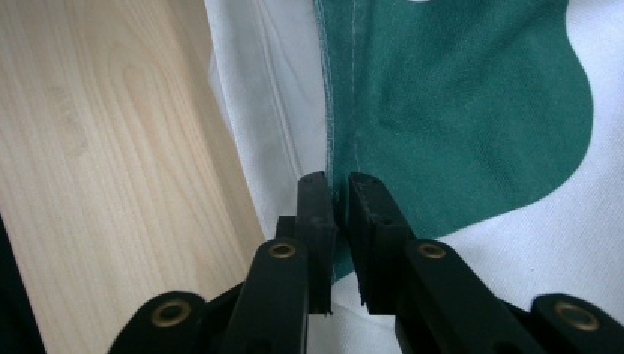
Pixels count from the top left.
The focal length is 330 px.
Operator: If I'm looking through this camera, how far away is the spot at pixel (315,122)?
Robot: 165 mm
Operator: What's the distance from my viewpoint to the spot at pixel (156,267)?
Robot: 148 mm
Operator: The spot at pixel (15,123) — depth?
Robot: 152 mm
Operator: What depth does the camera see the spot at pixel (380,293) at?
Robot: 78 mm
